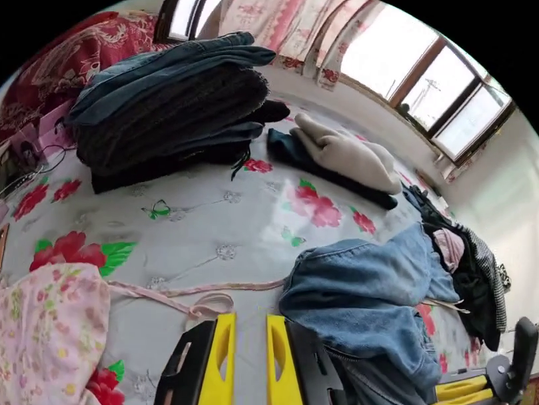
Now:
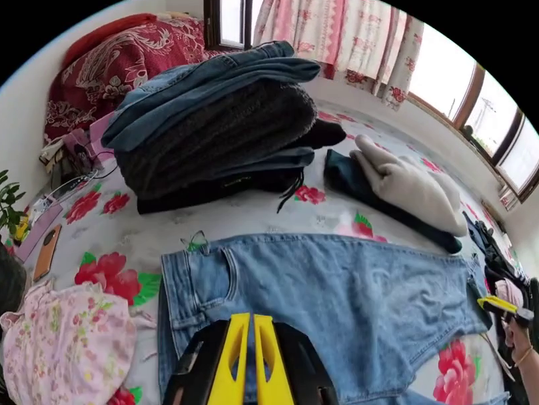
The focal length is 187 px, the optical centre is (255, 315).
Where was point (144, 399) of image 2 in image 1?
[128, 374]
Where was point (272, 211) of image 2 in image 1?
[227, 179]
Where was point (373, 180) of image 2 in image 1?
[313, 151]
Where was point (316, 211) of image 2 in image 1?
[266, 178]
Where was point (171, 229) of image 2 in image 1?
[130, 202]
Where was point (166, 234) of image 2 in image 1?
[125, 207]
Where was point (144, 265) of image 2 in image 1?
[106, 237]
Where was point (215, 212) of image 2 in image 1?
[172, 183]
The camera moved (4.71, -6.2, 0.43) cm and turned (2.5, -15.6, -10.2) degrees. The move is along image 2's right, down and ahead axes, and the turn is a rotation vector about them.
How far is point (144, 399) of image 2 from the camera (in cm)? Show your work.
Match in image 1: (128, 374)
Lens distortion: too large to triangulate
Depth by eye ≈ 22.1 cm
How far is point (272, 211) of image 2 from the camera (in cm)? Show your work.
Match in image 1: (227, 179)
Lens distortion: too large to triangulate
Depth by eye ≈ 33.3 cm
